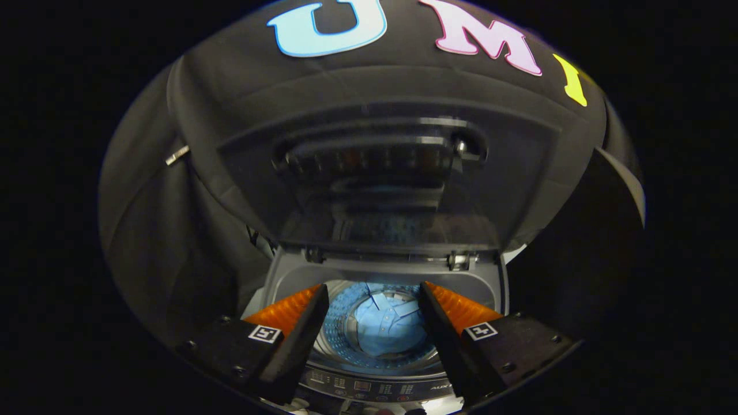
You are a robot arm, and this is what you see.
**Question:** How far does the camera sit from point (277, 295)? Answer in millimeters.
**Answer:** 226 millimeters

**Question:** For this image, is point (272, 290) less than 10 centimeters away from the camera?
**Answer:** No

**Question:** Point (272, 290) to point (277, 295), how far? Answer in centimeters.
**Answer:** 1.3 centimeters

